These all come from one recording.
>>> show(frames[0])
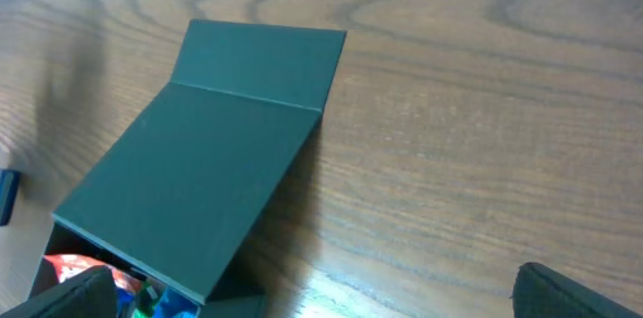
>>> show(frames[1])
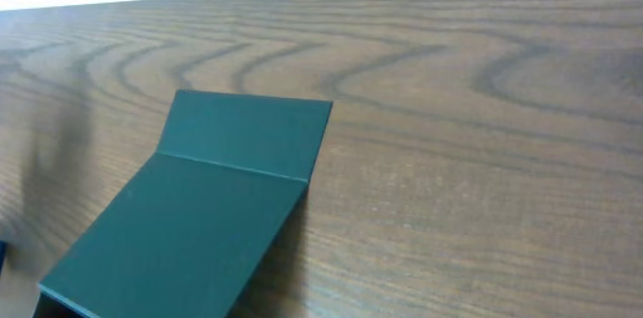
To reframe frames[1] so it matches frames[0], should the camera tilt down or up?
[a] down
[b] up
[a] down
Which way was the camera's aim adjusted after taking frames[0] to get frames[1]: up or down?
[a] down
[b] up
[b] up
